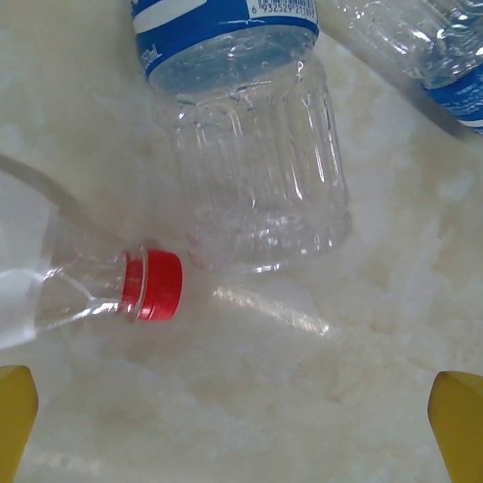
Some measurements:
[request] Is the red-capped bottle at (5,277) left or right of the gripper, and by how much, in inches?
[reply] left by 3 in
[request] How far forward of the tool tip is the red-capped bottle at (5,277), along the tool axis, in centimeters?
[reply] 4 cm
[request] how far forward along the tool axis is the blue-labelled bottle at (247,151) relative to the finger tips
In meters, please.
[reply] 0.11 m
